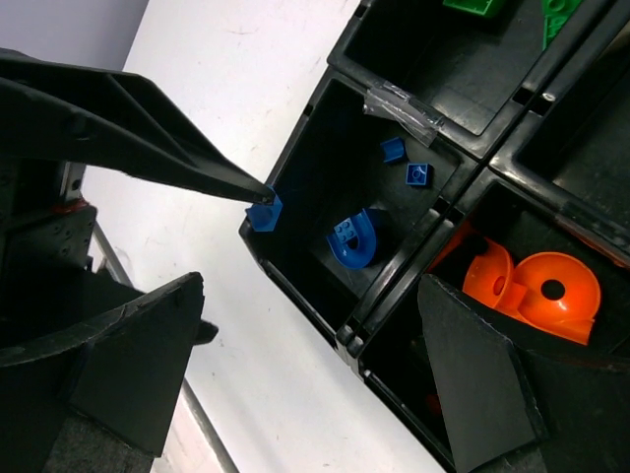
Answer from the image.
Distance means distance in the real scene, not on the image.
Question: Measure the straight-line distance from the point at column 182, row 116 to the point at column 403, row 83. Answer in a sentence.
Answer: They're about 188 mm apart.

Question: Measure the straight-line distance from the point at column 66, row 261 to the point at column 477, row 403. Answer in a sentence.
Answer: They're about 189 mm apart.

Question: Measure the straight-line distance from the point at column 355, row 165 to the point at column 263, row 98. Answer in a sentence.
Answer: They're about 136 mm apart.

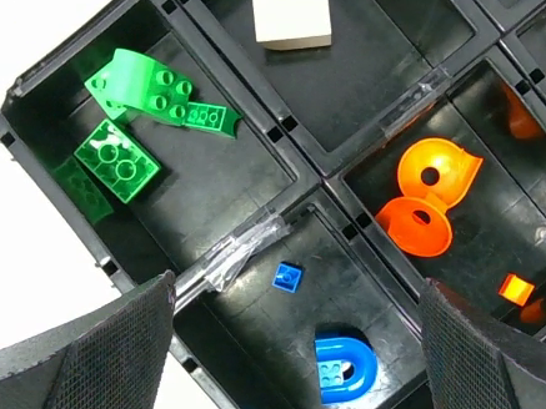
Question: Measure the straight-line distance from the point at column 311, row 97 to the point at column 48, row 167. Answer in a sentence.
Answer: They're about 169 mm apart.

Question: Measure the straight-line distance from the point at column 200, row 284 to the point at column 455, row 344. Answer in a sentence.
Answer: They're about 171 mm apart.

Question: Measure the straight-line distance from the point at column 445, row 149 to the point at column 91, row 196. Answer in a sentence.
Answer: They're about 221 mm apart.

